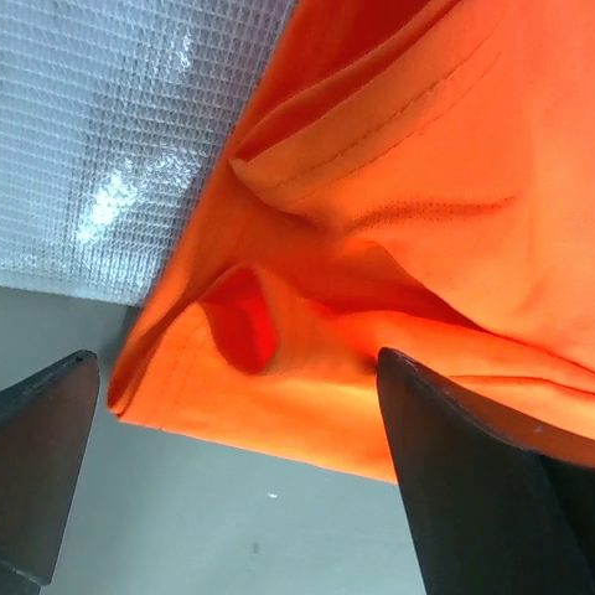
1. What's the distance from the claw tips to the orange cloth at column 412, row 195, in mm? Return JSON.
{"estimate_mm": 71}
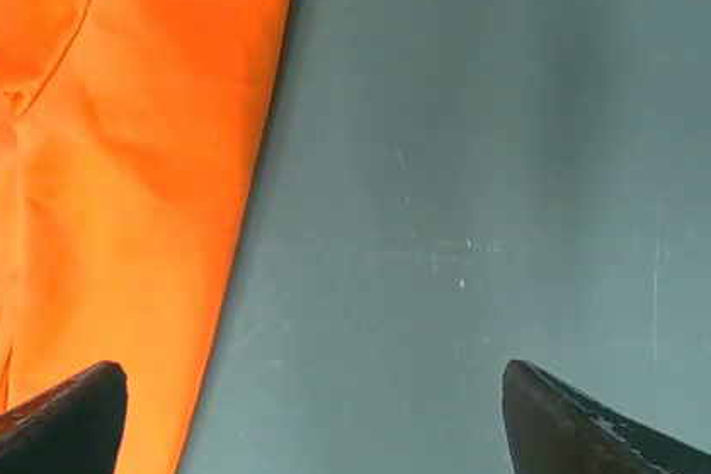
2. What's the distance from the claw tips to the orange cloth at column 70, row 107, in mm? Return JSON.
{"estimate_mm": 145}
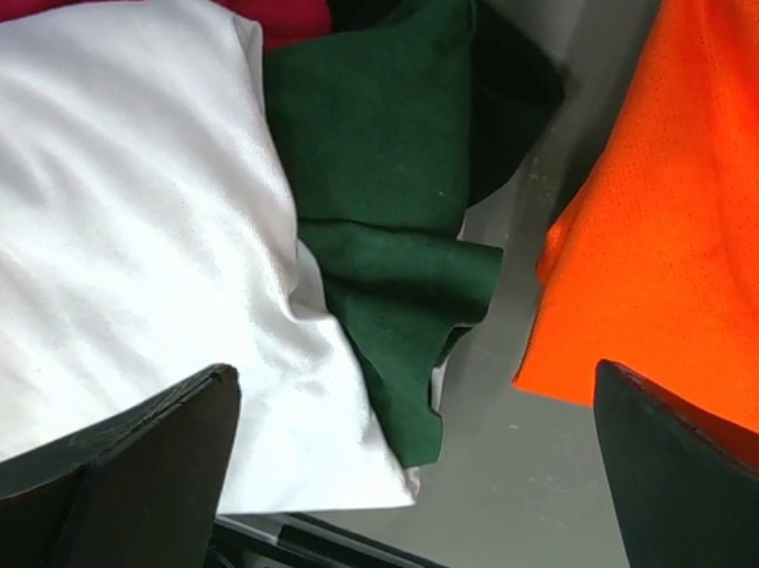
3. What's the distance from the claw tips to the orange cloth at column 722, row 260, in mm? Return JSON.
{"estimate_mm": 116}
